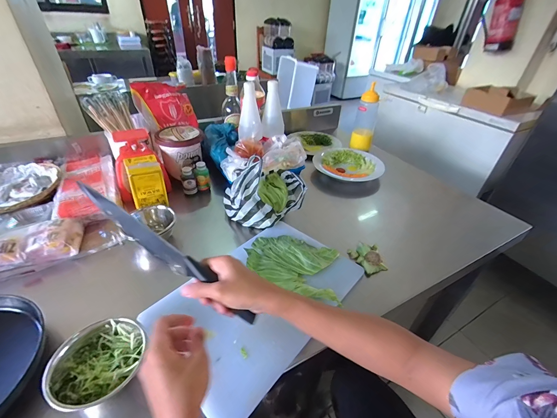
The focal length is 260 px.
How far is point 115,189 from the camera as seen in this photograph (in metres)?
0.65

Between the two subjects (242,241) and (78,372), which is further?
(242,241)

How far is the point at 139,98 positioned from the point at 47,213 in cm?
39.6

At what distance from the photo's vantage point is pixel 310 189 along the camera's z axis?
0.82m

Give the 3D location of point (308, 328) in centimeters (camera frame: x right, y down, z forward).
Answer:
(3.8, 15.2, 33.5)

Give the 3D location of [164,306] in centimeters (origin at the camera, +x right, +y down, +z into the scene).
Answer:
(-18.3, 15.7, 42.5)

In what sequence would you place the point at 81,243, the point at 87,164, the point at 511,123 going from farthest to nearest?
the point at 511,123, the point at 87,164, the point at 81,243

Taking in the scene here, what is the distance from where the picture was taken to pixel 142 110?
77.6 cm

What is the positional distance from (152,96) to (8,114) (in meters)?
0.35

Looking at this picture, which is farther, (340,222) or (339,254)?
(340,222)

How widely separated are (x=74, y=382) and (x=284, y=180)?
50.1 cm

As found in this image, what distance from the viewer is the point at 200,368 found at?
28.0 cm

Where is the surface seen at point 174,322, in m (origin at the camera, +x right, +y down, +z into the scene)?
(-0.126, 0.139, 0.321)

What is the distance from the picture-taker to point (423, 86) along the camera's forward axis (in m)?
1.91

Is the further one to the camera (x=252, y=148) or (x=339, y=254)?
(x=252, y=148)

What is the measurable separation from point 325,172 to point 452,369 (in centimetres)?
58.7

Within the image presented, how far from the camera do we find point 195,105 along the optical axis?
1.24 m

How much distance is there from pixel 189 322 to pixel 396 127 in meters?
2.48

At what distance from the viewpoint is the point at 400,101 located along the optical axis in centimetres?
205.3

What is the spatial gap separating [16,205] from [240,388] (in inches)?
25.44

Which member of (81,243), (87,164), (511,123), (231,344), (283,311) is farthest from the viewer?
(511,123)

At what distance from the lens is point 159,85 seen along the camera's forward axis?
0.80m

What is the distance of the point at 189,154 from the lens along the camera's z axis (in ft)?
2.34
